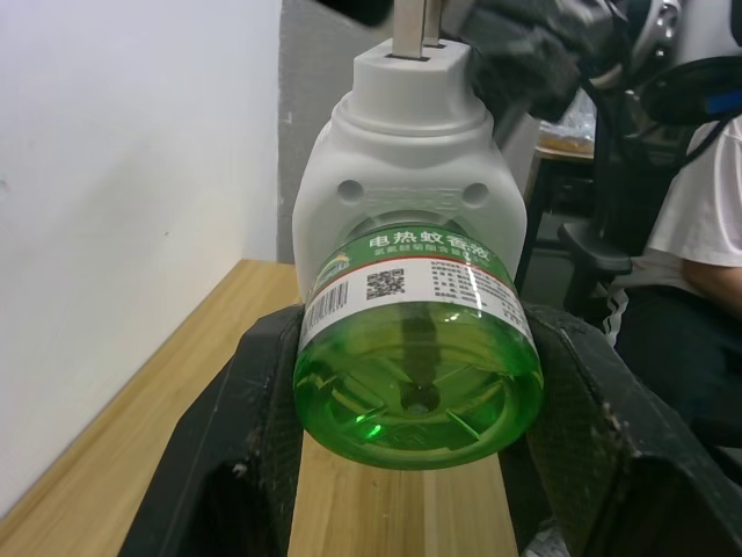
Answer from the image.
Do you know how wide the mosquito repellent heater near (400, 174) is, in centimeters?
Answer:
5.2 cm, roughly.
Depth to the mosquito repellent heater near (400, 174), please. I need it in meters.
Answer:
Looks like 0.095 m.
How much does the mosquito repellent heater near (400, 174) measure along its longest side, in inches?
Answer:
About 3.1 in.
